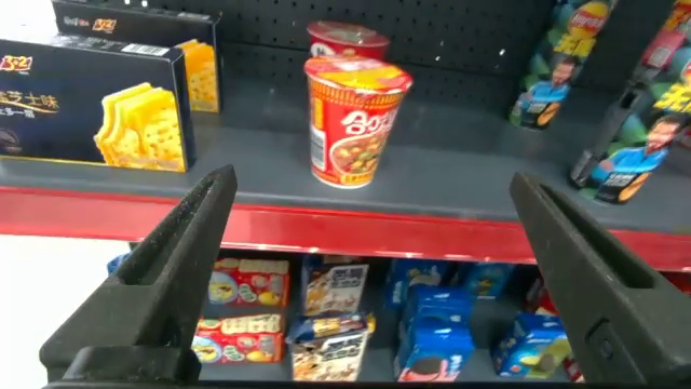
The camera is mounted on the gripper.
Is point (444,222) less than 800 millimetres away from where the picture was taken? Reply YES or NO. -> YES
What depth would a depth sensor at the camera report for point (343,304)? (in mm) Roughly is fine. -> 652 millimetres
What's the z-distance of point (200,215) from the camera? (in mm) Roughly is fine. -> 99 millimetres
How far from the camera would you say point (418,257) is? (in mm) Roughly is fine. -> 329 millimetres
